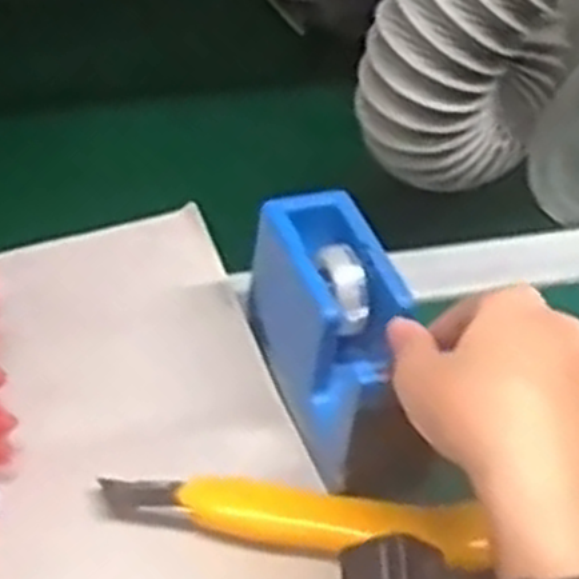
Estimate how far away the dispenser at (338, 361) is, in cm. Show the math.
Edge pixels: (321, 191), (347, 492)
Actual span: about 14.3 cm
Apparent span = sqrt((347 - 321)^2 + (492 - 191)^2) = 302 px
Focal length: about 1060 px
Depth = focal length * actual span / apparent span = 1060 * 14.3 / 302 = 50.2 cm
